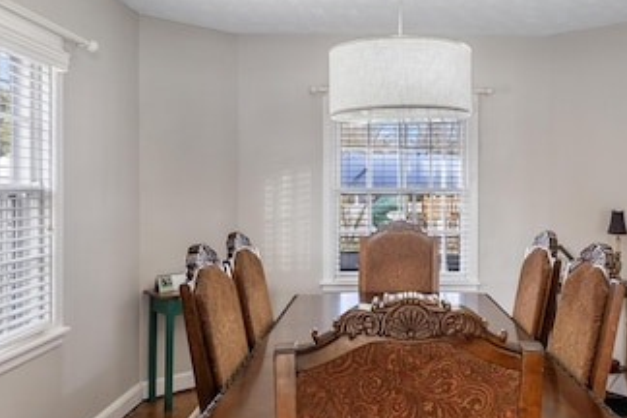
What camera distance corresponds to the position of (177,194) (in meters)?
4.55

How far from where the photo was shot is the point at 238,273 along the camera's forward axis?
8.80 feet

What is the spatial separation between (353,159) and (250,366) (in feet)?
8.88

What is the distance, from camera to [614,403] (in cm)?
393

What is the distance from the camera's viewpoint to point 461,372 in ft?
3.87

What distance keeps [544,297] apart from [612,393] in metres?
2.08

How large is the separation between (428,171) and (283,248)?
1.24 m

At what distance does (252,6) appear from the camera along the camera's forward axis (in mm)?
4001

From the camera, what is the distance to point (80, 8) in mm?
3527

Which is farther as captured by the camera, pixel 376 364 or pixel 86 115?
pixel 86 115

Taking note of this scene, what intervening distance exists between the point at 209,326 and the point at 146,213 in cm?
256

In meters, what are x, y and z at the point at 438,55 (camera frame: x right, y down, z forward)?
(0.49, -0.60, 2.35)

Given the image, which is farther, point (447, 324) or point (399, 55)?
point (399, 55)

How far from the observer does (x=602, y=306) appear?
1.91m

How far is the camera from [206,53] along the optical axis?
4.64 m

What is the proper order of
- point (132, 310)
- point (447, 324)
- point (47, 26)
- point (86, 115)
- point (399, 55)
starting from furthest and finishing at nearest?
point (132, 310) → point (86, 115) → point (47, 26) → point (399, 55) → point (447, 324)

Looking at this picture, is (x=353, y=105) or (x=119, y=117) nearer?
(x=353, y=105)

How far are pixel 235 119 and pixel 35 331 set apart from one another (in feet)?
7.10

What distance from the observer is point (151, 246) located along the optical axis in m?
4.46

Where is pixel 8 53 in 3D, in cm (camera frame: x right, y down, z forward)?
(-129, -68, 287)

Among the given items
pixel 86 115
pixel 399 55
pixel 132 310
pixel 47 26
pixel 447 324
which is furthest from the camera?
pixel 132 310

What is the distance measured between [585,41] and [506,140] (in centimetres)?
92

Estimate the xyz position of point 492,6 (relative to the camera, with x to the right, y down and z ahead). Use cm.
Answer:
(114, -129, 378)
